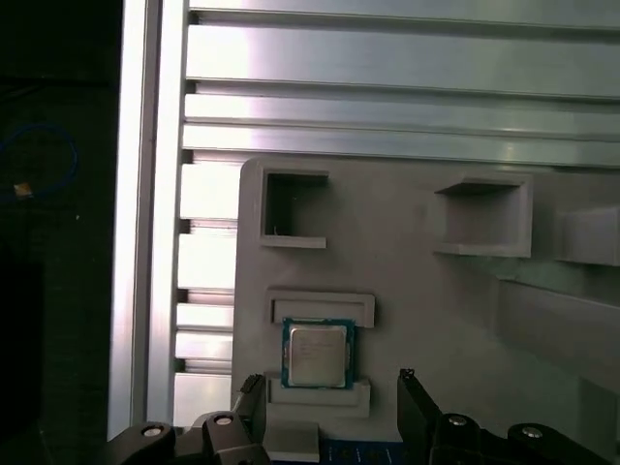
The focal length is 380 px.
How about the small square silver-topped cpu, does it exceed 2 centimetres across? Yep.
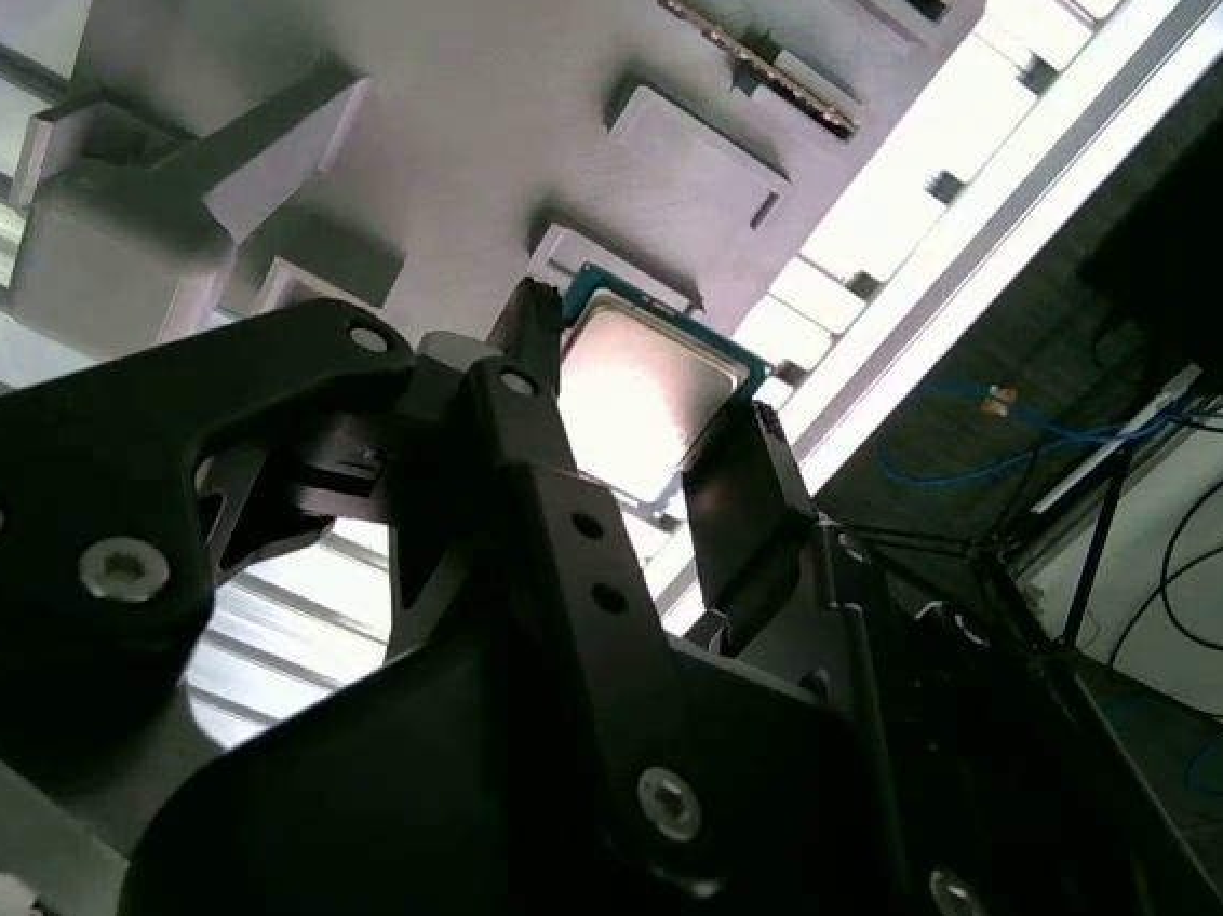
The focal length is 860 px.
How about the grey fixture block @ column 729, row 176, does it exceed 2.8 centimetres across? Nope.
